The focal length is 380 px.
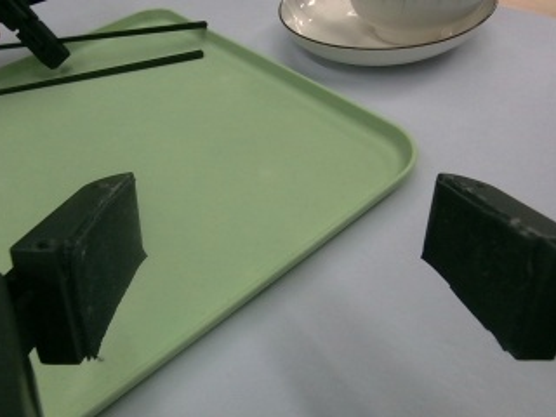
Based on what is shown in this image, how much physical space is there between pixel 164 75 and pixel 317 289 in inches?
10.12

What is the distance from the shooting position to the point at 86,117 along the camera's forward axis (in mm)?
312

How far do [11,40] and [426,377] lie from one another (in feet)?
1.851

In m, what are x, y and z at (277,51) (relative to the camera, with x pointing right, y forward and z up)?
(-0.001, 0.356, 0.149)

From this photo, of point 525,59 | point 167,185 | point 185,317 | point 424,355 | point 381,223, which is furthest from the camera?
point 525,59

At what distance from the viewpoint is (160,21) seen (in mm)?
423

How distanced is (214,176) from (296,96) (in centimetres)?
10.1

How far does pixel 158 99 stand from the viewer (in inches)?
12.47

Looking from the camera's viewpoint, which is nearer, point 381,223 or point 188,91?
point 381,223

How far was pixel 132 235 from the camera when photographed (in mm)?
96

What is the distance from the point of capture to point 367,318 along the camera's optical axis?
0.578 ft

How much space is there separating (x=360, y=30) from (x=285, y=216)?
0.749 feet

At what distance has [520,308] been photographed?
0.076m

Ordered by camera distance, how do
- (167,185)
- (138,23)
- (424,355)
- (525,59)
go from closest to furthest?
(424,355) → (167,185) → (525,59) → (138,23)

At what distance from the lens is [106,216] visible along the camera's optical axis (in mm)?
81

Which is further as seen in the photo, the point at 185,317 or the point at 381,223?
the point at 381,223

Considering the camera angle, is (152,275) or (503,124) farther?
(503,124)

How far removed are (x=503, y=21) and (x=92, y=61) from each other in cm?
39.4

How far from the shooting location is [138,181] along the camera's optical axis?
0.830ft

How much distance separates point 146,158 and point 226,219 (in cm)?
9.0

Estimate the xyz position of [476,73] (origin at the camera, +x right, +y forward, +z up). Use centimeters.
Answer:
(15.2, 29.5, 10.3)

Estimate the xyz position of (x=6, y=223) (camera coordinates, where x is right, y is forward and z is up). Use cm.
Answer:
(-18.0, 24.0, -1.0)

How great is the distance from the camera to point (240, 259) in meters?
0.202
